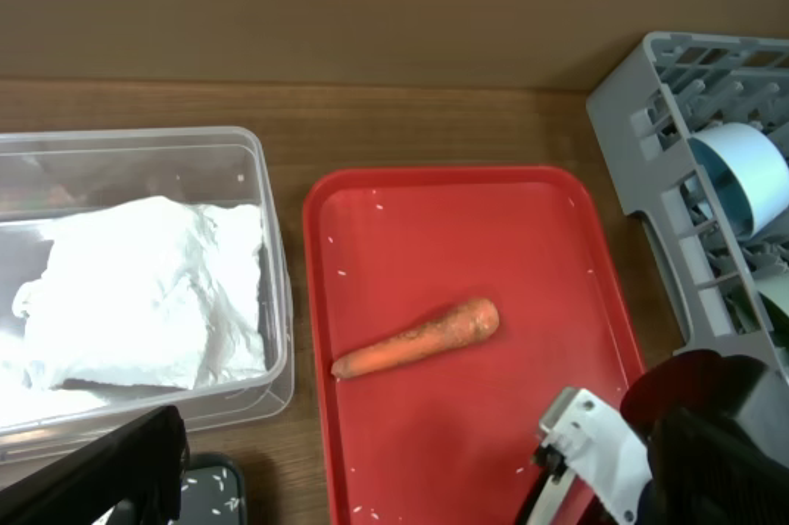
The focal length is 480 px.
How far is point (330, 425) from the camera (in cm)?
37.4
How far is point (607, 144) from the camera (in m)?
0.548
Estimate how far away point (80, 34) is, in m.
0.397
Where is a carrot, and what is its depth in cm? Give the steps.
Pixel: (468, 324)
Opposite edges: (347, 377), (496, 311)
Size in pixels = √((496 - 347)² + (377 - 311)²) = 163 px
Actual size ≈ 13.5 cm
Distance = focal length × actual size / size in pixels = 480 × 13.5 / 163 = 39.8 cm
